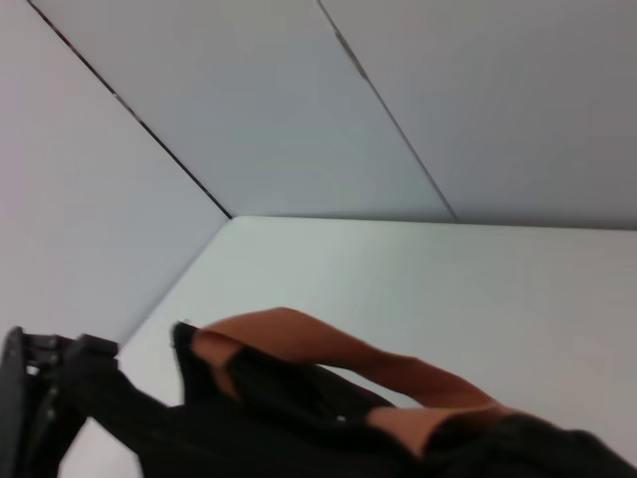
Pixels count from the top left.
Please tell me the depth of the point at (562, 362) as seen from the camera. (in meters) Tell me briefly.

Depth: 0.380 m.

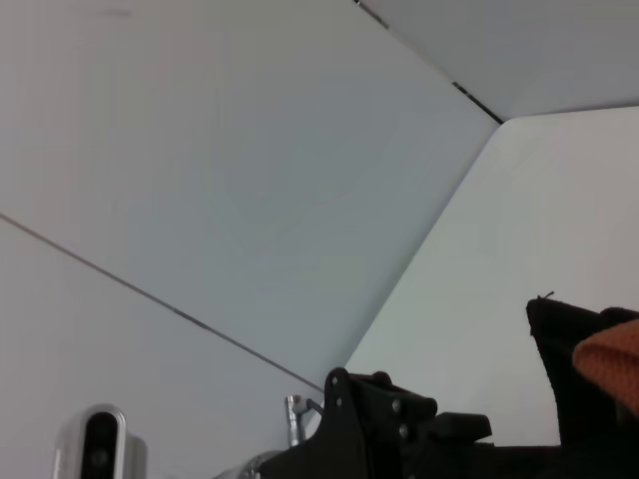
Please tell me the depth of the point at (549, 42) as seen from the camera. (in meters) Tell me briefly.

Depth: 0.523 m.

